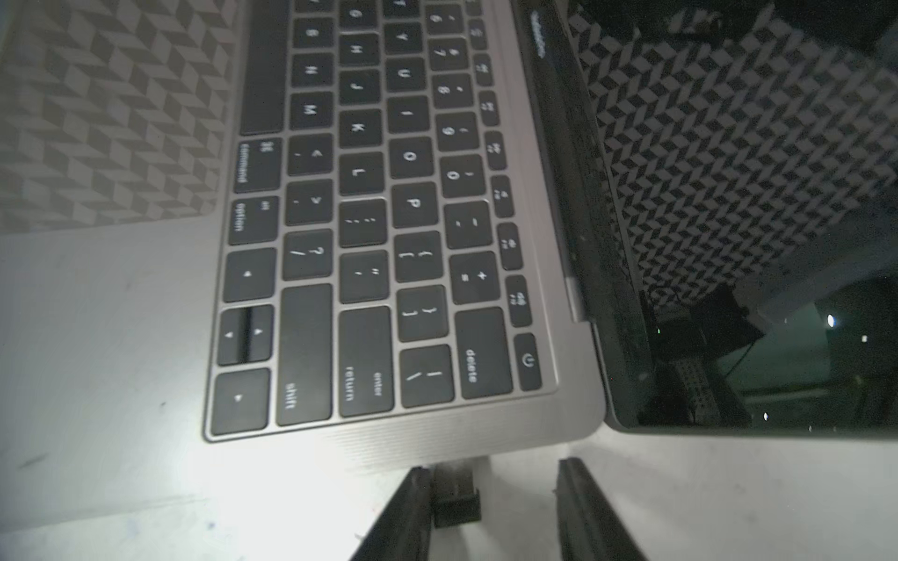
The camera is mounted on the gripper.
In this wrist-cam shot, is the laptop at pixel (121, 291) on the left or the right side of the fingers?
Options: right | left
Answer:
left
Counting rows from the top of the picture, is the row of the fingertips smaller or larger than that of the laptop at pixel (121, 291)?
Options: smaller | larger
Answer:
larger
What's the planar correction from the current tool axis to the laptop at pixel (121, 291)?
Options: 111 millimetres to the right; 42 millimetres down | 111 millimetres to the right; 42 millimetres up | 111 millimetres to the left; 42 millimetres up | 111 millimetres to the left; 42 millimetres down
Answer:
111 millimetres to the left; 42 millimetres up
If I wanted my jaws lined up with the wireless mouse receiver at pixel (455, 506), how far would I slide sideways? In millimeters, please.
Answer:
2 millimetres to the left
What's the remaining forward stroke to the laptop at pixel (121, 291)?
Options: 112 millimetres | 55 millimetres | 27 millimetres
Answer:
27 millimetres
